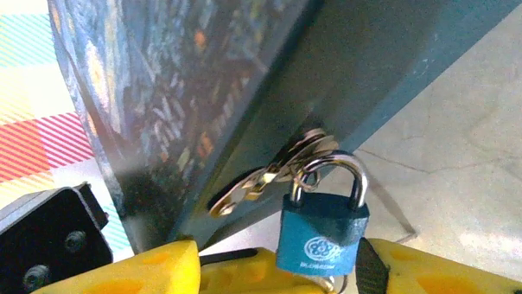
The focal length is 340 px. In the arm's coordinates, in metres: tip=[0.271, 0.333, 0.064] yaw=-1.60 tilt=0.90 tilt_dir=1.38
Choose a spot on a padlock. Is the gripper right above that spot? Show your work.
Padlock: pixel (323, 225)
Going straight down, the gripper lands at: (390, 194)
Error right in the image ≈ 0.009 m, ignoring height (the point only appears left of the landing spot because of the viewpoint)
Error up in the image ≈ 0.011 m, ignoring height (the point only appears below the landing spot because of the viewpoint)
Image right, in the arm's axes = (cos(yaw), sin(yaw)) = (cos(-1.60), sin(-1.60)) = (-0.029, -1.000)
Image up, in the arm's axes = (-sin(yaw), cos(yaw)) = (1.000, -0.029)
Move = error right × image right + error up × image up = 0.009 × (-0.029, -1.000) + 0.011 × (1.000, -0.029) = (0.011, -0.009) m
Goal = tip + move = (0.271, 0.333) + (0.011, -0.009) = (0.282, 0.324) m
Distance to move = √(0.011² + (-0.009)²) = 0.014 m
Lined up (within 0.02 m)? 0.014 < 0.02, so yes
